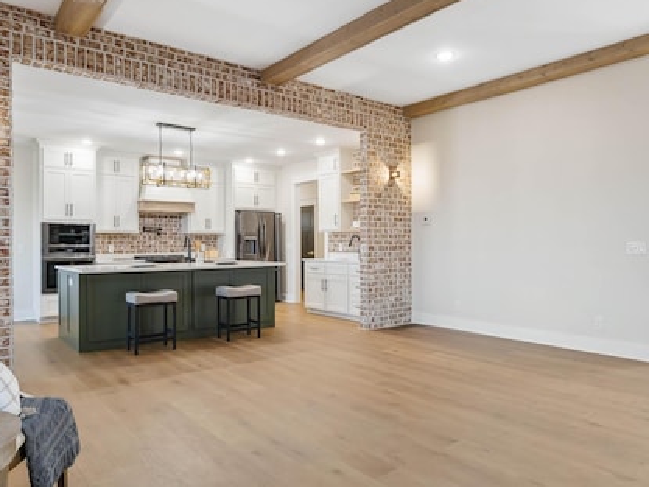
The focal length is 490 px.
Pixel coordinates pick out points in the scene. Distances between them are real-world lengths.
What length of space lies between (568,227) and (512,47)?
2.03 m

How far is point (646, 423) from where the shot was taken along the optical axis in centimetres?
321

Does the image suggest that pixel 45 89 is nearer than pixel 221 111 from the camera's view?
Yes

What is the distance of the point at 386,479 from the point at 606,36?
455 cm

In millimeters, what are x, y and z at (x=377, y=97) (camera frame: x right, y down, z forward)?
(681, -1914, 6613)

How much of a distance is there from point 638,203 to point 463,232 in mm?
2033

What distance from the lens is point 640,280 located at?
5.00 meters

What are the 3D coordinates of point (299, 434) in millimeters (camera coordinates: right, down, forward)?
(-159, 1190, 2960)

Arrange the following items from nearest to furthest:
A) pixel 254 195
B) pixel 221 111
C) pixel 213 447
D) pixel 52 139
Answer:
pixel 213 447, pixel 221 111, pixel 52 139, pixel 254 195

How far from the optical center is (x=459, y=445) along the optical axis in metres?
2.83

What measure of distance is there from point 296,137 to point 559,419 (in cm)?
549

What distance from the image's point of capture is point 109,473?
2413mm

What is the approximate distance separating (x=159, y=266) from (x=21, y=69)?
243 cm

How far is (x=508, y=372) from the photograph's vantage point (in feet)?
14.7

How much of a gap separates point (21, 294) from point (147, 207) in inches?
96.5

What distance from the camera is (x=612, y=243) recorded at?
5.22 meters

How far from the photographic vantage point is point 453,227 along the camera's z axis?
22.0 ft

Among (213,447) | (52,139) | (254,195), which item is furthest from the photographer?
(254,195)

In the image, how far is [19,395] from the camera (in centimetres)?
196

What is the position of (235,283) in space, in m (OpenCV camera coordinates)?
(-1.20, 0.55, 6.50)

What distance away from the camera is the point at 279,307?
920cm

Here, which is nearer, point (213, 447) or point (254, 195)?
point (213, 447)
